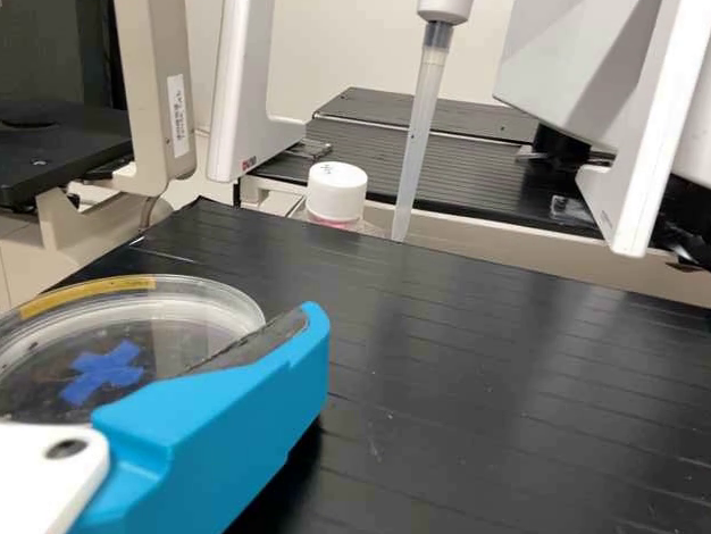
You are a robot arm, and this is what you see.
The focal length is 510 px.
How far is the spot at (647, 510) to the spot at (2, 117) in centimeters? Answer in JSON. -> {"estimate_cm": 46.9}
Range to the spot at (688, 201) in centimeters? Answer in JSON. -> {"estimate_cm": 36.7}
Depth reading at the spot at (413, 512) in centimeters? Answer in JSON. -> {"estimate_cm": 14.6}
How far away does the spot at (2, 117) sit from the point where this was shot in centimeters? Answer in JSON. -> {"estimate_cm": 39.3}
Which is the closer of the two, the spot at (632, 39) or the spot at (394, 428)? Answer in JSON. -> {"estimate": "spot at (394, 428)"}
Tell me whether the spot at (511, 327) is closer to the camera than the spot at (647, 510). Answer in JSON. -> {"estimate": false}
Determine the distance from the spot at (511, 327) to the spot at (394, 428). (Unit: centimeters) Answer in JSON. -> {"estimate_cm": 9.1}
